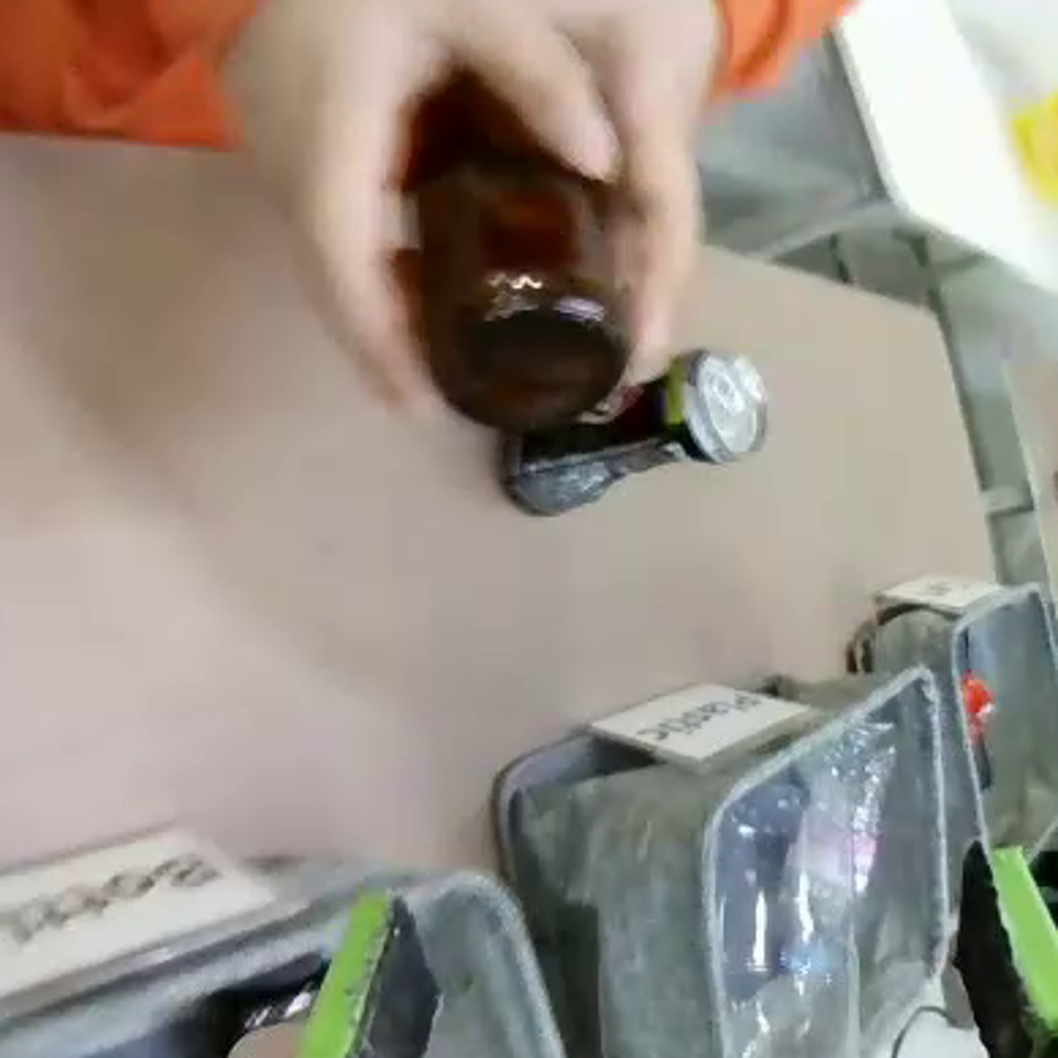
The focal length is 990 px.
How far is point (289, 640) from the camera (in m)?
0.39
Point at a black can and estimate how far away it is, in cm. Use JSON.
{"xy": [632, 433], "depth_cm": 44.7}
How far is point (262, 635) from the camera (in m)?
0.38
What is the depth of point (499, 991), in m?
0.37
